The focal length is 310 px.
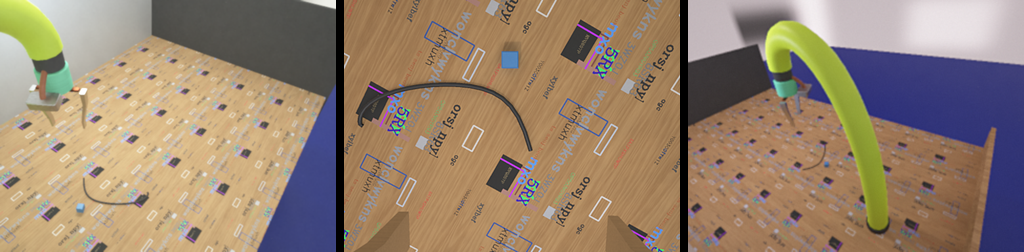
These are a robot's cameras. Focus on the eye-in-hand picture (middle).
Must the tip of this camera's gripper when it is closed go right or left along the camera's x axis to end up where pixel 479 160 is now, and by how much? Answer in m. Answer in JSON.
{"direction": "left", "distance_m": 0.045}

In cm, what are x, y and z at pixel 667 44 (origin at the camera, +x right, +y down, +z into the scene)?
(20.3, -10.6, 40.6)

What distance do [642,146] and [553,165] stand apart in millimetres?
125

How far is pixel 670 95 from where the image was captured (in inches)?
16.39

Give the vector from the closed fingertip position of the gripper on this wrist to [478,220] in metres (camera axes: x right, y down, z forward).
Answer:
(-0.047, 0.092, 0.319)

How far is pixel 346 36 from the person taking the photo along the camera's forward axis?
417mm

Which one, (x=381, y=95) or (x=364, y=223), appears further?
(x=364, y=223)

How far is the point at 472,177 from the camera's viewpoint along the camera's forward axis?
0.44 m

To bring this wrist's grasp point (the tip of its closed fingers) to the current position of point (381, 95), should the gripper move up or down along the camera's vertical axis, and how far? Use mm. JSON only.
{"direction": "up", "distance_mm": 87}

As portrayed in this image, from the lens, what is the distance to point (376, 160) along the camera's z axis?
444 millimetres

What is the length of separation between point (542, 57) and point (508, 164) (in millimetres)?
153

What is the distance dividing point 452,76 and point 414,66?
2.11 inches

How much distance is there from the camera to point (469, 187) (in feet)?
1.46

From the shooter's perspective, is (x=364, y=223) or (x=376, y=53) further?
(x=364, y=223)

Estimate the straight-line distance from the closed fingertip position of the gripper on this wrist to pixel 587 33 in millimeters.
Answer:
334

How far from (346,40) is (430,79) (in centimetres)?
12.3

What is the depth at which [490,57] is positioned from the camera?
0.42 meters

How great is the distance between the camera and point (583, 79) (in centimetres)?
41.7

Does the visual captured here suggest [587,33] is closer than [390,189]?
Yes

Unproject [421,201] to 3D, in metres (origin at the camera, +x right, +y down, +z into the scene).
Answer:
(-0.131, 0.109, 0.452)

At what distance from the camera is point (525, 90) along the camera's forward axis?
16.59 inches

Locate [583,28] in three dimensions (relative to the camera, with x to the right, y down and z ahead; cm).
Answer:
(9.4, -12.7, 40.6)

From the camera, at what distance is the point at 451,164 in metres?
0.44

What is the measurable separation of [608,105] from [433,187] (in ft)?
0.89

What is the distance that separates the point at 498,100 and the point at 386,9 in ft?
0.62
